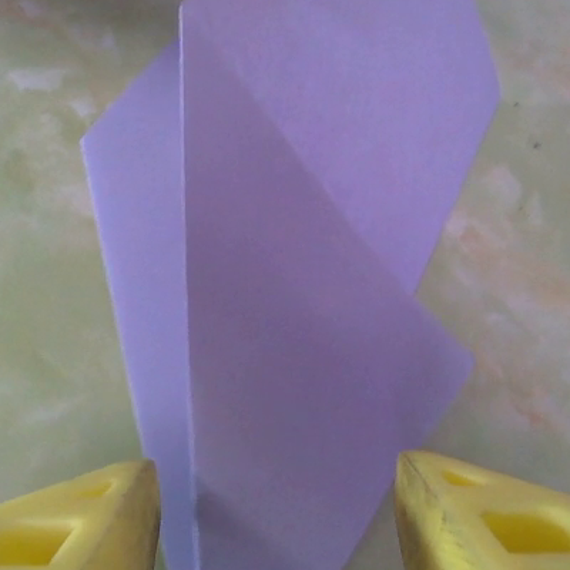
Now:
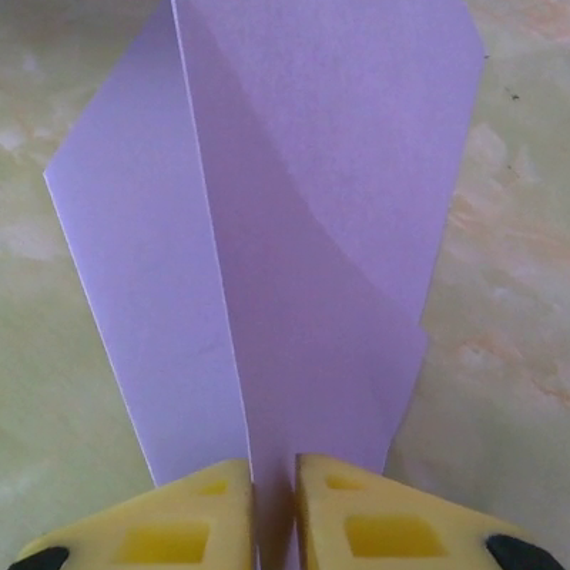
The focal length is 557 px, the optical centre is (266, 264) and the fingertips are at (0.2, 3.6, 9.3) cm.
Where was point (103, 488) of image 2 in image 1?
[126, 428]
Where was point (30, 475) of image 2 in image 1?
[66, 405]
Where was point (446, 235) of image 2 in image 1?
[452, 259]
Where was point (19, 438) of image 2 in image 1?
[59, 372]
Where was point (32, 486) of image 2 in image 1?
[66, 415]
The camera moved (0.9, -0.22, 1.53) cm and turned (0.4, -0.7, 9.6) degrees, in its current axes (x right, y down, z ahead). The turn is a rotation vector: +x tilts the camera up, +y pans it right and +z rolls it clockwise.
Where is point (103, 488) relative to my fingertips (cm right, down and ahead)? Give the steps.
Match in image 1: (126, 428)
Lens distortion: small
Without the rotation = (126, 428) rotated by (-0.4, 0.7, -9.6) degrees = (162, 452)
Parallax in x = 162 - 103 = 59 px
Pixels from centre = 162 - 266 = -104 px
Depth = (focal length × move right - pixels from centre × move ahead) / parallax = (557 × 0.9 - (-104) × 1.53) / 59 = (501.3 - (-159.12)) / 59 = 660.42 / 59 = 11.2 cm
Right of the camera = (x - centre x) × depth / focal length = (103 - 266) × 11.2 / 557 = -3.3 cm
Down from the camera = (y - centre y) × depth / focal length = (488 - 264) × 11.2 / 557 = 4.5 cm
From the fingertips = (right, down, depth) - fingertips = (-3.3, 4.5, 11.2) - (0.2, 3.6, 9.3) = (-3.5, 0.9, 1.9) cm
Is that point where the fingertips would close? maybe
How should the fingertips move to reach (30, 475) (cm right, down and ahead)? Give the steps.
Match in image 1: (66, 405)
Lens distortion: small
Without the rotation = (66, 405) rotated by (-0.4, 0.7, -9.6) degrees = (100, 439)
Parallax in x = 100 - 30 = 70 px
Pixels from centre = 100 - 266 = -166 px
Depth = (focal length × move right - pixels from centre × move ahead) / parallax = (557 × 0.9 - (-166) × 1.53) / 70 = (501.3 - (-253.98)) / 70 = 755.28 / 70 = 10.8 cm
Right of the camera = (x - centre x) × depth / focal length = (30 - 266) × 10.8 / 557 = -4.6 cm
Down from the camera = (y - centre y) × depth / focal length = (475 - 264) × 10.8 / 557 = 4.1 cm
From the fingertips = (right, down, depth) - fingertips = (-4.6, 4.1, 10.8) - (0.2, 3.6, 9.3) = (-4.8, 0.5, 1.5) cm
Is that point where the fingertips would close? maybe
